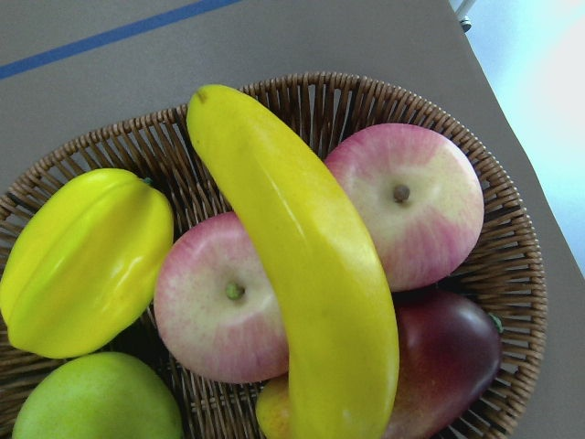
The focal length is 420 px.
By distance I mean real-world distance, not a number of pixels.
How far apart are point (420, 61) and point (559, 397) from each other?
0.226m

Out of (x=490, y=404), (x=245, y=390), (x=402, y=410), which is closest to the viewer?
(x=402, y=410)

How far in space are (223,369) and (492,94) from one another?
243 mm

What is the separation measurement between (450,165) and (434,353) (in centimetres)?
8.2

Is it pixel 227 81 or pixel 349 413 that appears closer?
pixel 349 413

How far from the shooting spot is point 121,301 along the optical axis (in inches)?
8.06

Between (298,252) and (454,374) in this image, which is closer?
(298,252)

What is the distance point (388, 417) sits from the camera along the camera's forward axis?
15.5 centimetres

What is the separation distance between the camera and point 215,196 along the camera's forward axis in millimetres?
265

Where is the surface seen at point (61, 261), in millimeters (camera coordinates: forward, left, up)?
(194, 107, -20)

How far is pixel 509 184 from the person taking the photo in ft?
0.726

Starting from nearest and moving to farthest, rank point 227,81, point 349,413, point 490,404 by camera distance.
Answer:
point 349,413, point 490,404, point 227,81

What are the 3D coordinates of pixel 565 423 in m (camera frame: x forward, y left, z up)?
(0.236, -0.154, -0.116)

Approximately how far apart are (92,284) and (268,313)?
8.7cm

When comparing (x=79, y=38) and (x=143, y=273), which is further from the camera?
(x=79, y=38)

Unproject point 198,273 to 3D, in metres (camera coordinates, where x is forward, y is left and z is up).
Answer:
(0.184, 0.041, -0.024)

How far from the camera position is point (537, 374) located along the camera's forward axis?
0.199 meters

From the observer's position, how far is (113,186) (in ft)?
0.692

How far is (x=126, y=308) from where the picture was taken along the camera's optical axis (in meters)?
0.207

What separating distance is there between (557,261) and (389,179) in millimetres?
142

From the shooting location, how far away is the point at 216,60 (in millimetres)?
297

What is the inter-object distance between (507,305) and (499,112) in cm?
13.3

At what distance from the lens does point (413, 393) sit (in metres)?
0.177
